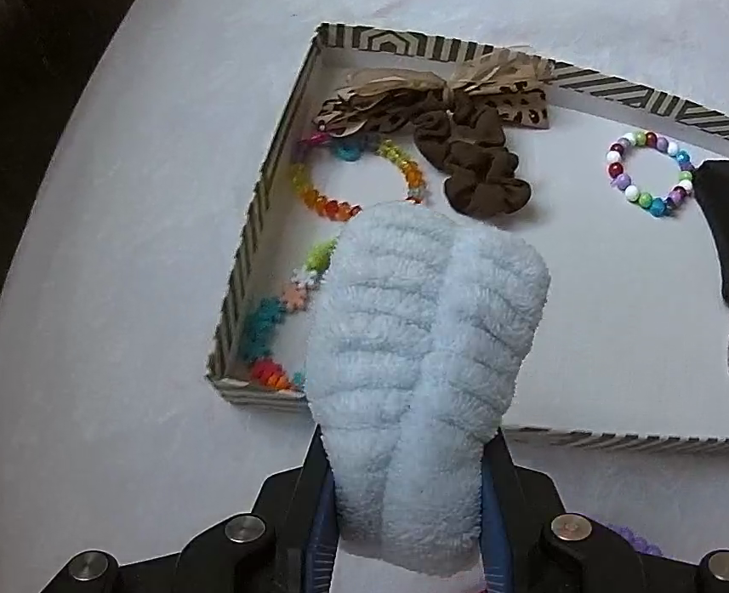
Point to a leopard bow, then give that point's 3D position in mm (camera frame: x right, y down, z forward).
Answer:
(436,99), at (39, -110, 275)

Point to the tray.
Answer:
(275, 167)

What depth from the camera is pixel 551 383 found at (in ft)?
0.77

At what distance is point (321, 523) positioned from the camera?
85 mm

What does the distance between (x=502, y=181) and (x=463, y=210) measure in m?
0.03

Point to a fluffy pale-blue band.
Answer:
(424, 354)

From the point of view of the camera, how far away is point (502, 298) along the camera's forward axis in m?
0.10

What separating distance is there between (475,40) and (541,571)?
360mm

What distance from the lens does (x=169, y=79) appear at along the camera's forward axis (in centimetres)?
30.7

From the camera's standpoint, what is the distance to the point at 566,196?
282 millimetres

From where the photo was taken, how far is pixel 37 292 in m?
0.24

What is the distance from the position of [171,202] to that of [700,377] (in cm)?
30.1

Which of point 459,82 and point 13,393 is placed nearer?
point 13,393

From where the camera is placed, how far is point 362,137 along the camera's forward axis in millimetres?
285

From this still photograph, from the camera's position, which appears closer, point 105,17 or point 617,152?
point 617,152

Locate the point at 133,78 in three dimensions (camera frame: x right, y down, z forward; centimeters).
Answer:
(-15.7, -14.4, 30.6)

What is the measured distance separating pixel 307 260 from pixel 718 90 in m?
0.37

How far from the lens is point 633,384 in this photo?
23.5cm

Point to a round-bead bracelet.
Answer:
(649, 175)

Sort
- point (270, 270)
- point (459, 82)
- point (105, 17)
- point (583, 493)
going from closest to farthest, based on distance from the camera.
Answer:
point (583, 493), point (270, 270), point (459, 82), point (105, 17)

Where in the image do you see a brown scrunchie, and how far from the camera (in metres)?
(479, 167), 0.261 metres

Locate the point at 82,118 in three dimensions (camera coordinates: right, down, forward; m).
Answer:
(-0.185, -0.113, 0.290)
